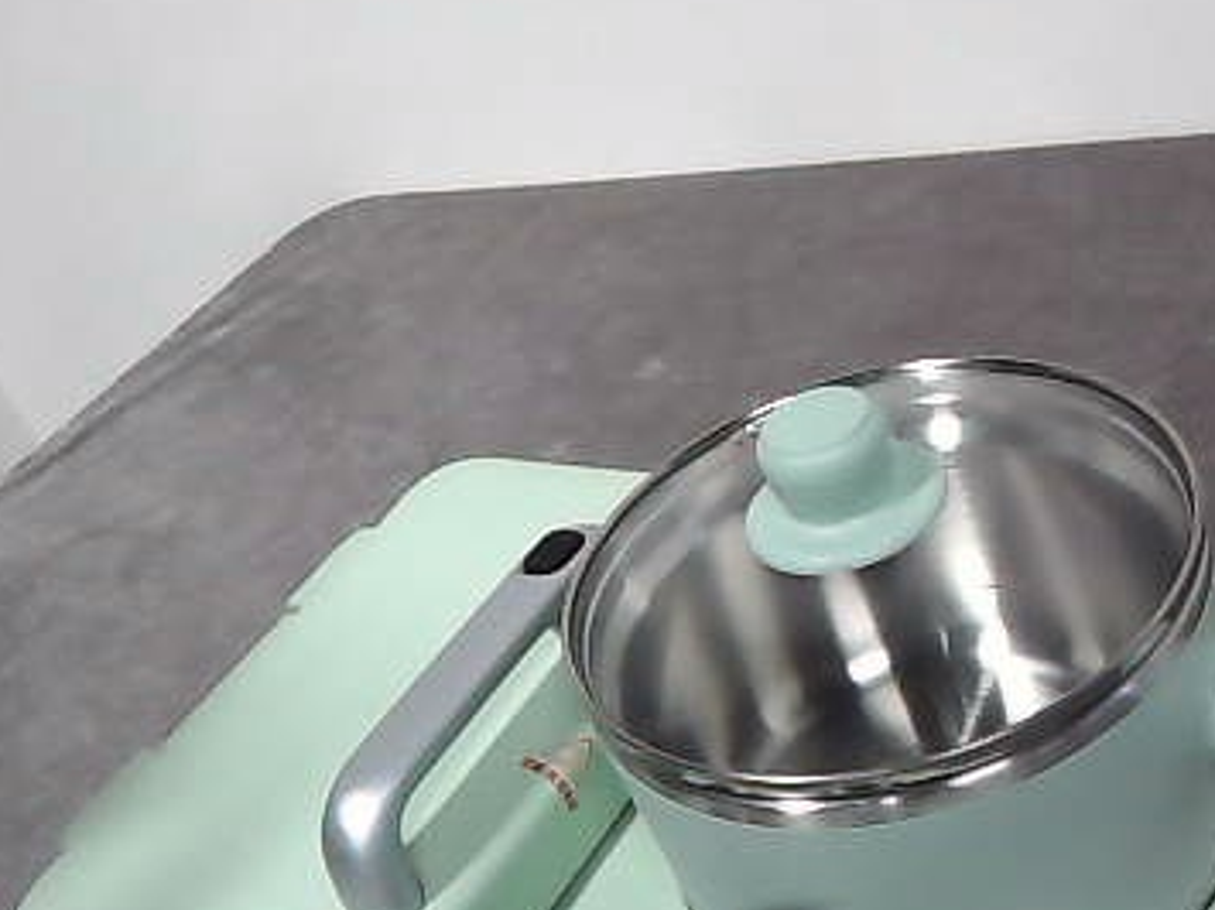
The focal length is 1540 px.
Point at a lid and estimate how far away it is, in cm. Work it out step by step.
Pixel: (871, 624)
Opposite edges: (586, 695), (1197, 485)
Apparent size = sqrt((1197 - 586)^2 + (695 - 485)^2) = 646 px
Physical size: about 15.5 cm
Depth = focal length * physical size / apparent size = 1540 * 15.5 / 646 = 37.0 cm
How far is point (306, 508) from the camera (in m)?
0.818
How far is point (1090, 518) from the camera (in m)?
0.383
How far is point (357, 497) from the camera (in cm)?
80.4
